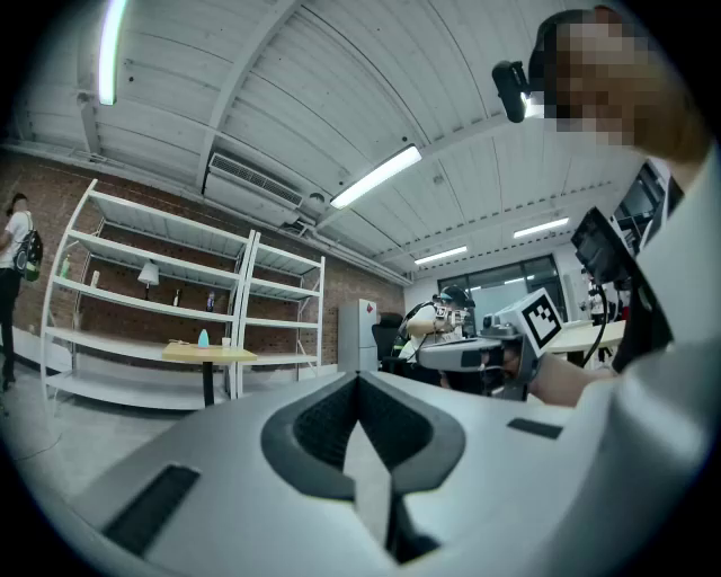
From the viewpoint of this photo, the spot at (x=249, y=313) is 2.061 meters away.
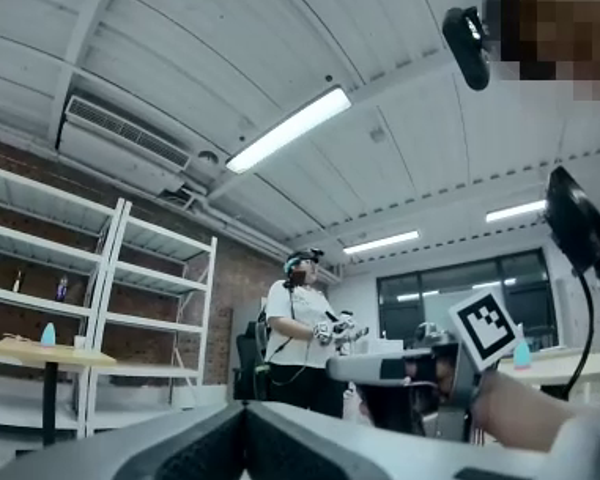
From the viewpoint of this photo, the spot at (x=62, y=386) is 1.148 meters away.
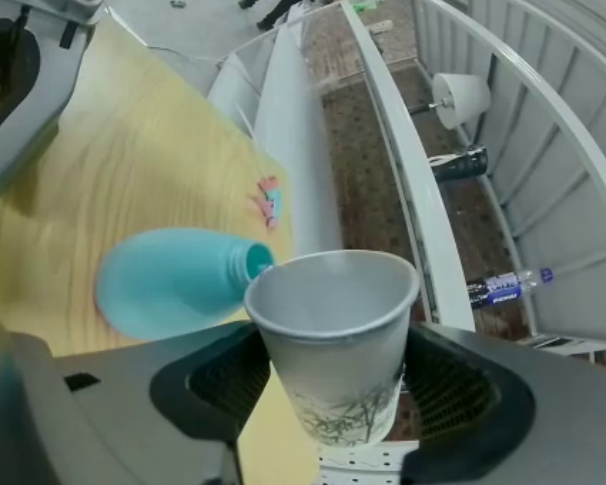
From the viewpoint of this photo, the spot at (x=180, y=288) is 0.106 meters away.
